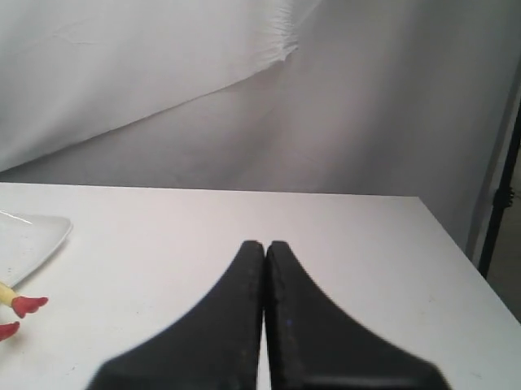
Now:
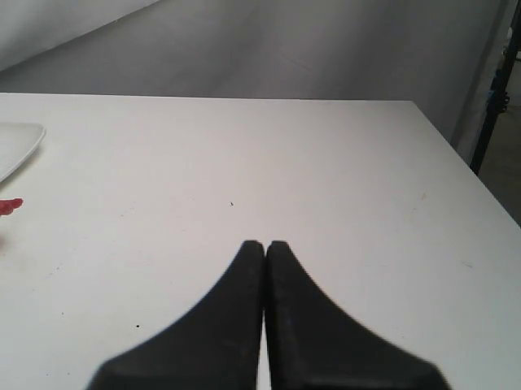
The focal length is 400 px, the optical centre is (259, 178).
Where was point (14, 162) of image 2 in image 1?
[41, 256]
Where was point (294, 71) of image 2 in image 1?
[305, 163]
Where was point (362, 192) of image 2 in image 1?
[371, 293]
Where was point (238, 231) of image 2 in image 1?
hidden
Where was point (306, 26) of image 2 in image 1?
[316, 124]
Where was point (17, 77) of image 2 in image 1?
[49, 165]
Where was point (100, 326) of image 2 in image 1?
out of view
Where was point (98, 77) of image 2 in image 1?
[122, 166]
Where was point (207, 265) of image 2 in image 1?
hidden
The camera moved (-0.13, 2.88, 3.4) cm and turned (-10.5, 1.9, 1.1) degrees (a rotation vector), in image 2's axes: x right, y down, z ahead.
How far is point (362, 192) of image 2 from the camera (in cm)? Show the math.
Match in image 1: (371, 293)
Lens distortion: small
Without the rotation = (371, 293) rotated by (10.5, -1.9, -1.1) degrees = (355, 214)
Parallax in y = 214 − 192 = 22 px
Pixels from centre = 214 − 178 = 36 px
Depth = (focal length × move down − pixels from centre × move ahead) / parallax = (400 × 2.88 − 36 × 3.4) / 22 = (1152 − 122.4) / 22 = 1029.6 / 22 = 46.8 cm
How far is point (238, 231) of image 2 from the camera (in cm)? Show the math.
Match in image 1: hidden, so can't triangulate
Depth ≈ 40.2 cm
